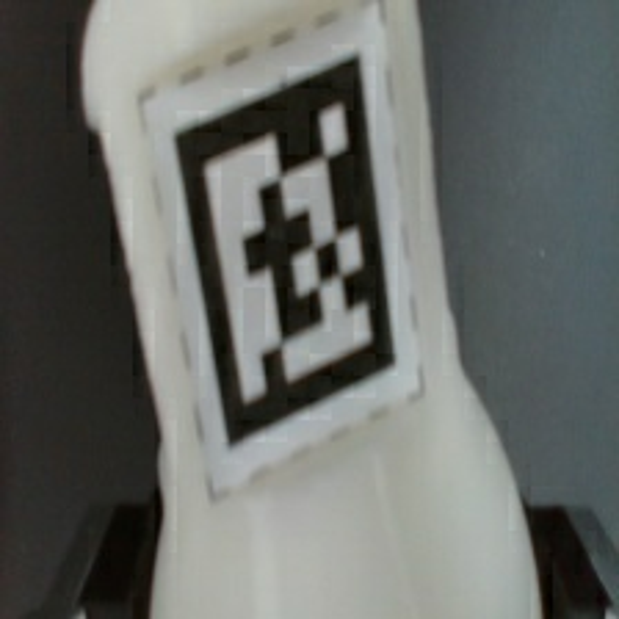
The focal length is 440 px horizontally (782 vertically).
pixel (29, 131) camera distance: 0.099 metres
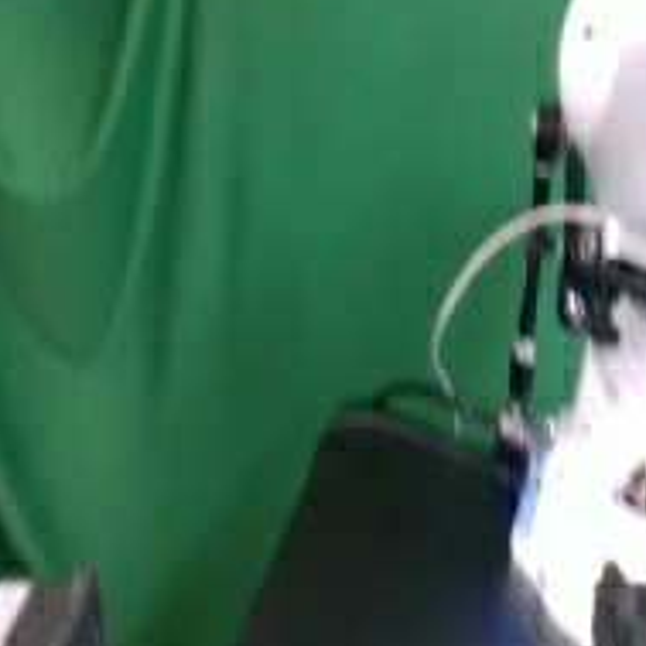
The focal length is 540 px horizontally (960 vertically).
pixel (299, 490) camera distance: 1.151 metres
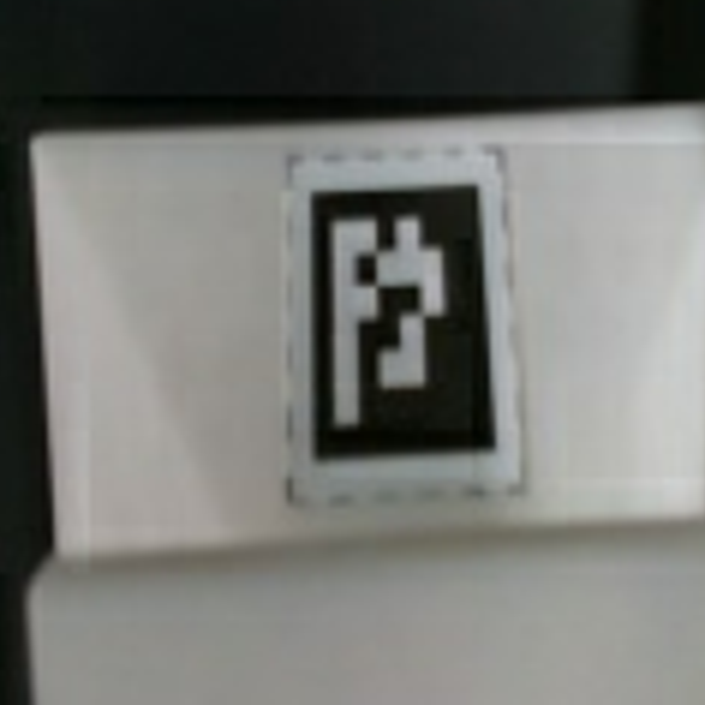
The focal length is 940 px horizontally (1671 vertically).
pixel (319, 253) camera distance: 0.108 metres
